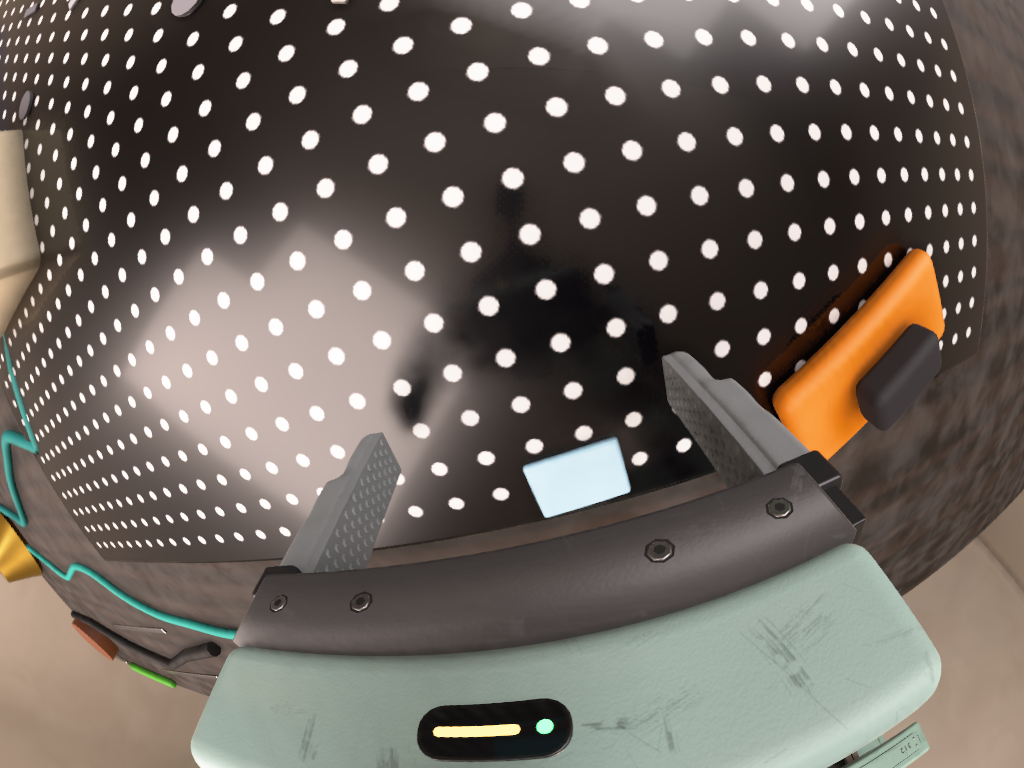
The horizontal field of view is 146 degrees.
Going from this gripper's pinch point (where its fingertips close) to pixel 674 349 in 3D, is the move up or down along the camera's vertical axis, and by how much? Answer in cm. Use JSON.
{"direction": "up", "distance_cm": 2.7}

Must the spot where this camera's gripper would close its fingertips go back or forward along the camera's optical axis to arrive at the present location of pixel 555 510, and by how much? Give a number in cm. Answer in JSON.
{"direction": "forward", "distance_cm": 3.7}

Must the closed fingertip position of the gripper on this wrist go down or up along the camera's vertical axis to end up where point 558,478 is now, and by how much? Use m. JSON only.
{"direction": "down", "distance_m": 0.030}

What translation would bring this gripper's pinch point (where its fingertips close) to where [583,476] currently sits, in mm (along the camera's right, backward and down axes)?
(28, -28, 30)

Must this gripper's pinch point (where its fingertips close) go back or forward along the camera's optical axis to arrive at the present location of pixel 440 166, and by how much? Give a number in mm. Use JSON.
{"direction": "back", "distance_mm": 23}

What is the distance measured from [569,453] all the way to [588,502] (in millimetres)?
31

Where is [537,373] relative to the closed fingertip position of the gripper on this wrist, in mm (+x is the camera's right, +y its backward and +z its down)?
(6, -11, -17)

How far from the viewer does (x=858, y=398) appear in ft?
0.46

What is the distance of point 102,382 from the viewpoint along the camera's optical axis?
6.46 inches

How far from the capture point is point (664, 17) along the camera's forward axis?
101 millimetres

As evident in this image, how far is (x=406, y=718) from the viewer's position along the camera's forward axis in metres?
0.04

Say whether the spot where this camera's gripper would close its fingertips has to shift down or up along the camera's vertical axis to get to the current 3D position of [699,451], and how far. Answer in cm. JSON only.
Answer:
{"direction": "down", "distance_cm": 2.0}

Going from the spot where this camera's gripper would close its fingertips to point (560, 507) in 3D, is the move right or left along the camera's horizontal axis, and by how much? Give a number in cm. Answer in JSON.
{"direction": "right", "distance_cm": 1.9}

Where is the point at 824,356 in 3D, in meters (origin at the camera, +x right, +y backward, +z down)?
(0.145, -0.148, -0.013)

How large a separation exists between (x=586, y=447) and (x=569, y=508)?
35 mm

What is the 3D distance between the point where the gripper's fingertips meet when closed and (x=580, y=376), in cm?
3.1

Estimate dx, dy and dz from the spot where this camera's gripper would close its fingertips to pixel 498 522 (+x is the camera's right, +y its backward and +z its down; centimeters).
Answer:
(-1.1, -4.5, 5.8)

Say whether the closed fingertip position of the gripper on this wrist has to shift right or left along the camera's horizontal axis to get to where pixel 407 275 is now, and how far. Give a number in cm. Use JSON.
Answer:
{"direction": "left", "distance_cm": 4.4}

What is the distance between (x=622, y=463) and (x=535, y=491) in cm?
4.2

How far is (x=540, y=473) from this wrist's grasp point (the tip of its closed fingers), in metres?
0.04
